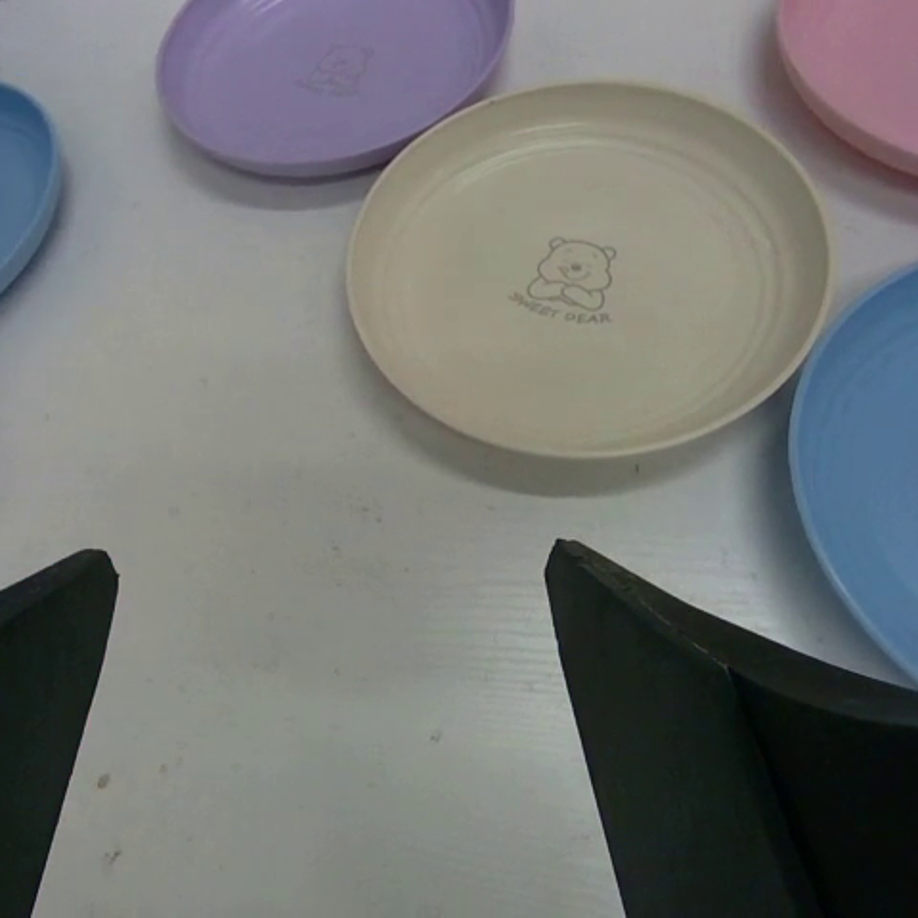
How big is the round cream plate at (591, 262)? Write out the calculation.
Physical span ≈ 20.0 cm
Edges: (349, 271), (830, 271)
Span in the image = 830 - 349 = 481 px
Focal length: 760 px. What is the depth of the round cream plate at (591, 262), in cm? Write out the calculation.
Distance = focal length · physical span / span in the image = 760 · 20.0 / 481 = 31.6 cm
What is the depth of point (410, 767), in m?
0.27
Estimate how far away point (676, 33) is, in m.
0.40
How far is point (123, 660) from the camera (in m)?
0.31
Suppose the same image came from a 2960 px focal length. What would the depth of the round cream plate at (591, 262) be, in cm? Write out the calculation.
Distance = focal length · physical span / span in the image = 2960 · 20.0 / 481 = 123.1 cm
